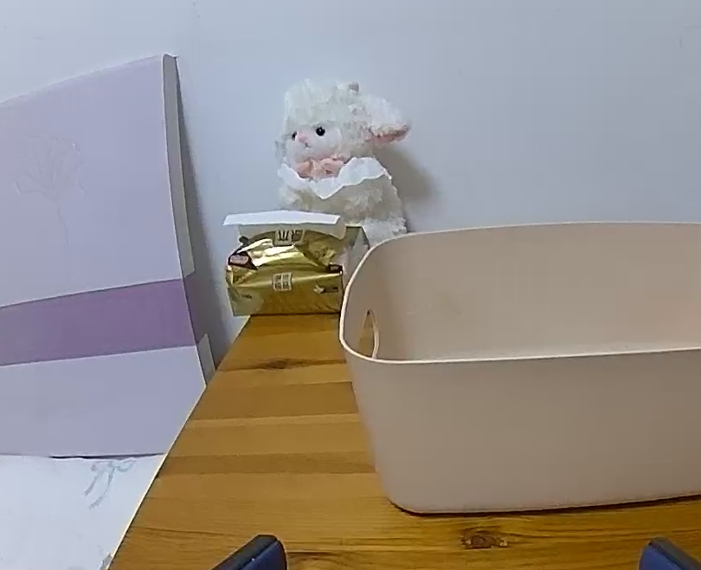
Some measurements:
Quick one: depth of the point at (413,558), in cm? 35.0 centimeters.
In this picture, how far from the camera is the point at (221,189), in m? It's roughly 0.889 meters from the lens.
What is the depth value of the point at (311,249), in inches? That's 26.9 inches.
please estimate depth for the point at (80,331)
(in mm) Somewhere near 875 millimeters.
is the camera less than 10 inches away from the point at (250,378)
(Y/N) N.
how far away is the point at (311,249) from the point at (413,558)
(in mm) Somewhere around 393 millimeters.
